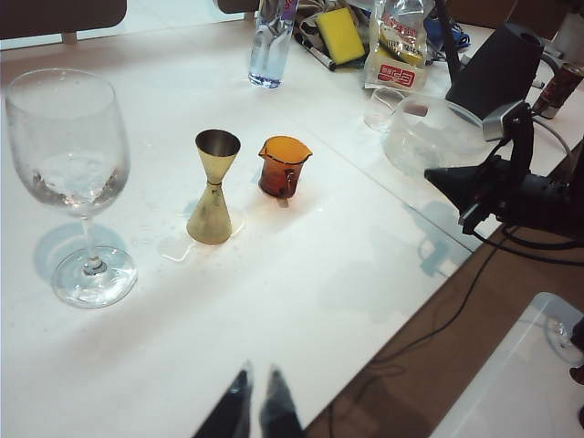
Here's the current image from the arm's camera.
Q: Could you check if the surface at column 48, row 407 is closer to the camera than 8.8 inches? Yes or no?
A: no
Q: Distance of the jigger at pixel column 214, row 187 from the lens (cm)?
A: about 43.5 centimeters
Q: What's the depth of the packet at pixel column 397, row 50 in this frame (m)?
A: about 0.809 meters
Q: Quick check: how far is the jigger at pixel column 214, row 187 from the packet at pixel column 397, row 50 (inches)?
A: about 21.7 inches
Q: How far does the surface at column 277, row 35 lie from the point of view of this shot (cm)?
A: about 68.1 centimeters
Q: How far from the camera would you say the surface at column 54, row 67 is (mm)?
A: about 637 millimeters
